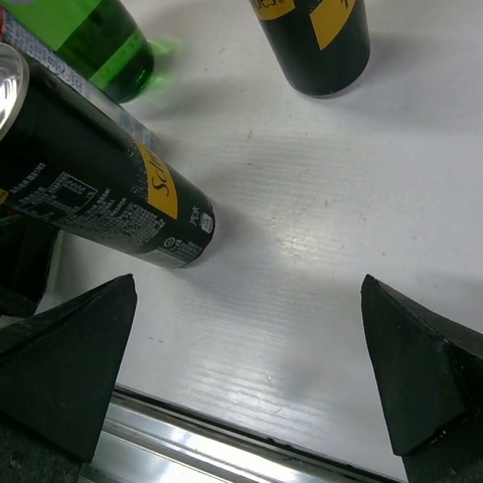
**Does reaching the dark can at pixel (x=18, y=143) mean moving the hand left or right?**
left

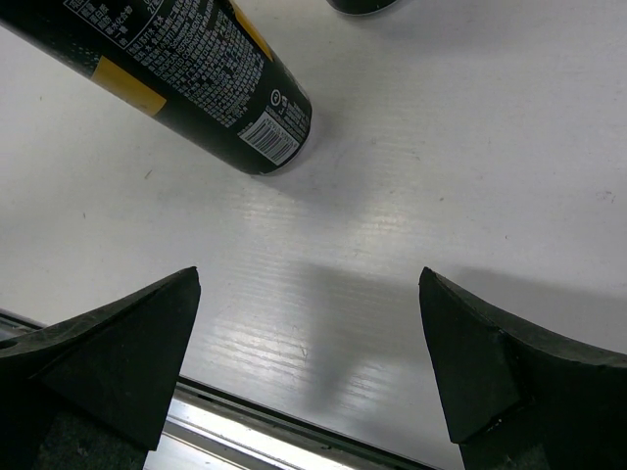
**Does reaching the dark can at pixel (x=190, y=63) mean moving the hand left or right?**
left

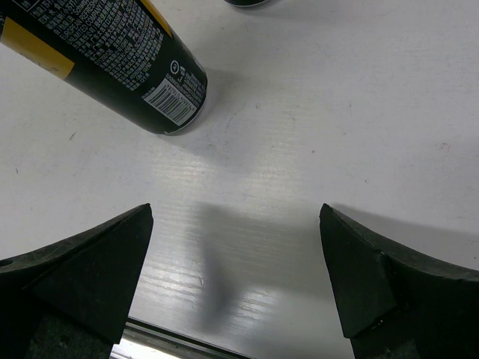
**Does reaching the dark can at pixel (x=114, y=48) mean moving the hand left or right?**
left

